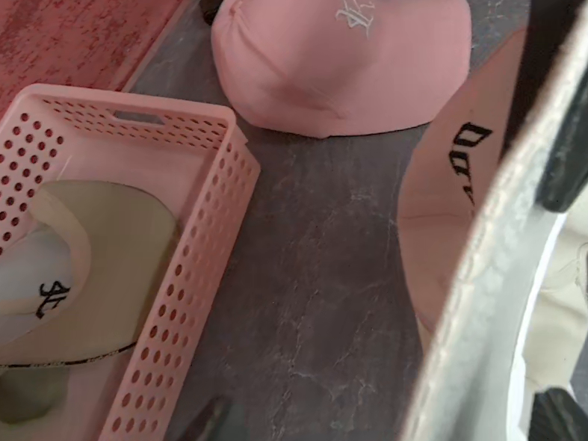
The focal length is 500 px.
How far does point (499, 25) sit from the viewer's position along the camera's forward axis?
18.70 inches

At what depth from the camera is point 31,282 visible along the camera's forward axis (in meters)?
0.540

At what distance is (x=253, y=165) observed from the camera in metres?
0.503

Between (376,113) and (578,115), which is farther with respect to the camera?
(376,113)

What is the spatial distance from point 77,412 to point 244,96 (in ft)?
0.947

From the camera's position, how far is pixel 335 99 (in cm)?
47.0

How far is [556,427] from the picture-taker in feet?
0.272

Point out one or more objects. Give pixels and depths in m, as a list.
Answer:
- beige cap [118, 276]: 0.498 m

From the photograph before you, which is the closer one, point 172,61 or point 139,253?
point 139,253

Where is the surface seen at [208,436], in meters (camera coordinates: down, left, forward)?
(0.031, 0.012, 0.091)

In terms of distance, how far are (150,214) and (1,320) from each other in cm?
15.1

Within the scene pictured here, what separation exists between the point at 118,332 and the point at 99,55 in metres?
0.324

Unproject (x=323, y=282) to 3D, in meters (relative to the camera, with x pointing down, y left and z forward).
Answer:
(0.048, -0.030, 0.457)

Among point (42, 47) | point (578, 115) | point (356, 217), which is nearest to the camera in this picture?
point (578, 115)

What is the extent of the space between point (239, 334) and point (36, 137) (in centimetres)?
29.9

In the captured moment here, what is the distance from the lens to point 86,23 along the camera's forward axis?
0.593 metres

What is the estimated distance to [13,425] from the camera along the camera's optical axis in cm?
47.6

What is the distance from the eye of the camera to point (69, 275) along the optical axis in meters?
0.531
